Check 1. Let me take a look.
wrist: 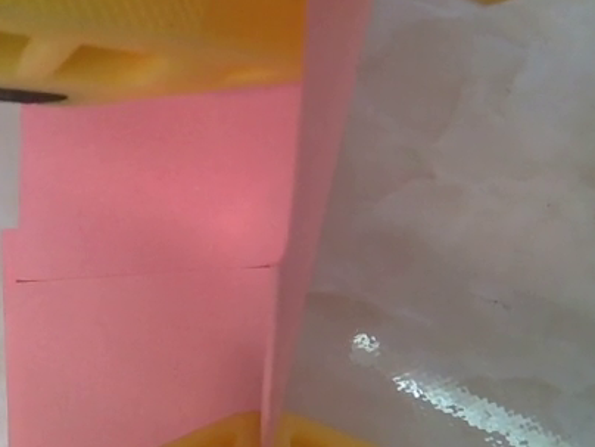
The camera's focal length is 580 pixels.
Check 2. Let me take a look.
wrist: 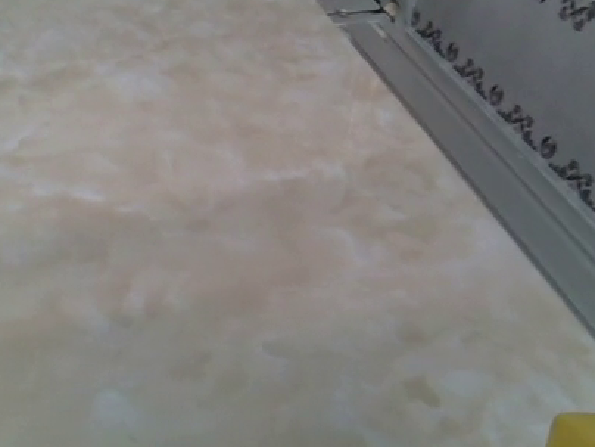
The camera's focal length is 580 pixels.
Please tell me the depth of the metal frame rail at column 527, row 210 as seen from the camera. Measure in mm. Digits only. 300
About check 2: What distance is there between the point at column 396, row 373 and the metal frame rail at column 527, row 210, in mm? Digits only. 128
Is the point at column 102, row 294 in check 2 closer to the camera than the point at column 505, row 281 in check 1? Nope
